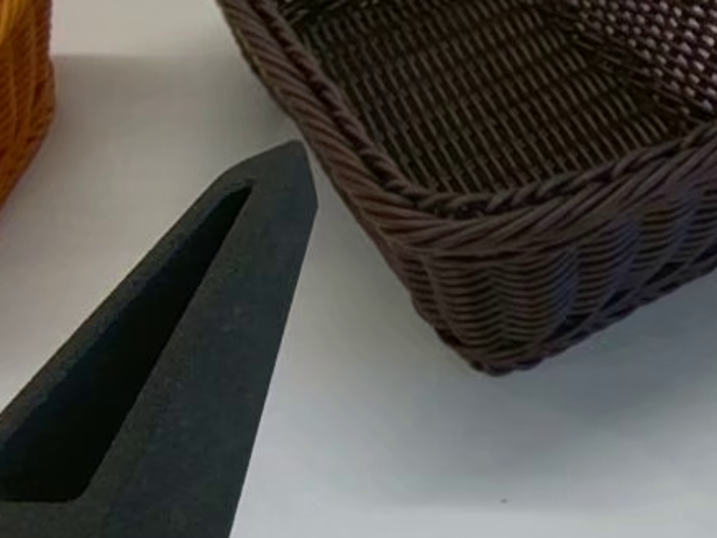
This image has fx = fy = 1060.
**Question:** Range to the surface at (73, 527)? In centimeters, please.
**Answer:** roughly 8.3 centimeters

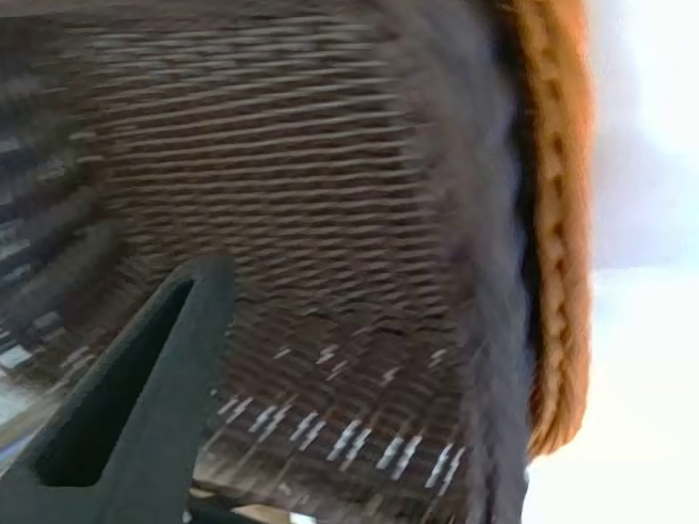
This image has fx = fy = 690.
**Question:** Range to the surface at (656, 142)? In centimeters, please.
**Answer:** roughly 27.5 centimeters

